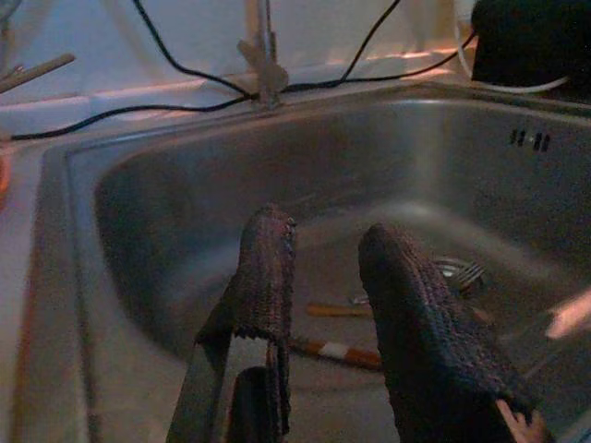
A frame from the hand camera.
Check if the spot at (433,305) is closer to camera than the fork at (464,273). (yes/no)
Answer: Yes.
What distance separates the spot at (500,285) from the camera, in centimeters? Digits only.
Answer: 44.6
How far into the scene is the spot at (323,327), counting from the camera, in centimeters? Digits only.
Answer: 39.0
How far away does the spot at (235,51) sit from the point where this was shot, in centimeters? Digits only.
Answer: 47.4
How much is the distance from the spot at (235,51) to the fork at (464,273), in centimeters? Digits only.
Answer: 40.9
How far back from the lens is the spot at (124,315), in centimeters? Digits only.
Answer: 16.6
